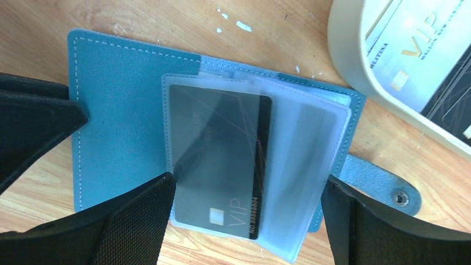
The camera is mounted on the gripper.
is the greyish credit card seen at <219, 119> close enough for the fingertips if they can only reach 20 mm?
No.
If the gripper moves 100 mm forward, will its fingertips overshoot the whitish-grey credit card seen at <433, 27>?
Yes.
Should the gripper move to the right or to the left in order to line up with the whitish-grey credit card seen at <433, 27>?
Right.
